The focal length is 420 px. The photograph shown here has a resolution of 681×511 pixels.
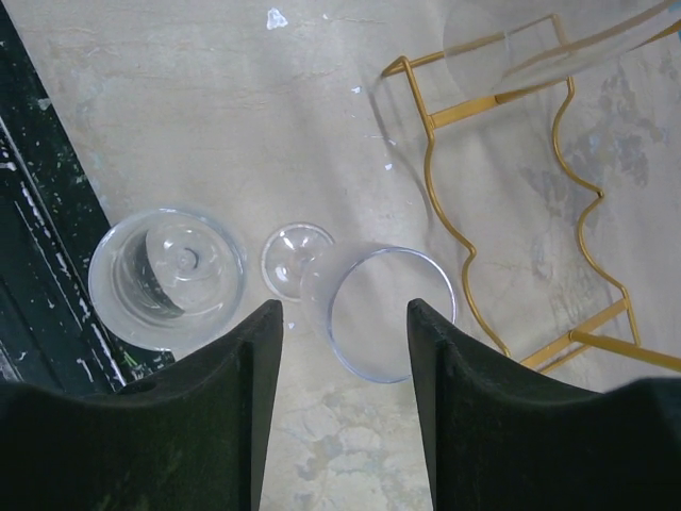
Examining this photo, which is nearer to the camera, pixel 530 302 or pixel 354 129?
pixel 354 129

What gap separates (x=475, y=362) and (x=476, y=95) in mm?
368

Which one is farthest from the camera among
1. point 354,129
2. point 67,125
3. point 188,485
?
point 354,129

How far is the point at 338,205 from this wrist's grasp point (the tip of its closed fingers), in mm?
227

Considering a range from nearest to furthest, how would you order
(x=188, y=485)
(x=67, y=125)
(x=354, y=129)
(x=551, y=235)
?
(x=188, y=485)
(x=67, y=125)
(x=354, y=129)
(x=551, y=235)

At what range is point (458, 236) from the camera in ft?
1.300

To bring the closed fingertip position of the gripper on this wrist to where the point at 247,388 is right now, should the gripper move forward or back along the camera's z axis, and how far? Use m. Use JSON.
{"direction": "back", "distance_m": 0.055}

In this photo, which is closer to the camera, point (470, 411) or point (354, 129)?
point (470, 411)

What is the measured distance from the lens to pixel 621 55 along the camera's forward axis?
1.444 feet

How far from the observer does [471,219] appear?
1.332 ft

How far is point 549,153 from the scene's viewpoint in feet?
1.392

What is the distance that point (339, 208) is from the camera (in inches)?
14.47

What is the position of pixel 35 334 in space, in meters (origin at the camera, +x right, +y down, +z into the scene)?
(-0.231, 0.055, 0.305)

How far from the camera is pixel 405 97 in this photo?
14.78 inches

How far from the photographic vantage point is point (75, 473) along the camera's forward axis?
41mm

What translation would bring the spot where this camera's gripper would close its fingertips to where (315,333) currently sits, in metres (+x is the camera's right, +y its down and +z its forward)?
(-0.027, 0.048, 0.221)

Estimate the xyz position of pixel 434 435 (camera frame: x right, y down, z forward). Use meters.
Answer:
(0.021, 0.042, 0.101)

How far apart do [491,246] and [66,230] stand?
1.211ft

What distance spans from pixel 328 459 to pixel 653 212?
44.7cm

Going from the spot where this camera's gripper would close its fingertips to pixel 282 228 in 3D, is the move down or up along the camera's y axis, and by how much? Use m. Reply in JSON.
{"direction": "up", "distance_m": 0.044}

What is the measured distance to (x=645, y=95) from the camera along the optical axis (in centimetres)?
45.3

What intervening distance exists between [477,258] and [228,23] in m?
0.301

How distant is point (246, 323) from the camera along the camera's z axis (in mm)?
115

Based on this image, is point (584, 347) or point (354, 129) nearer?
point (354, 129)

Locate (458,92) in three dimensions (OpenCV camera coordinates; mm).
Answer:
(103, -158, 389)

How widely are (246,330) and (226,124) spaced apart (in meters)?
0.268

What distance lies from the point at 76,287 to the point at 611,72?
54.7cm
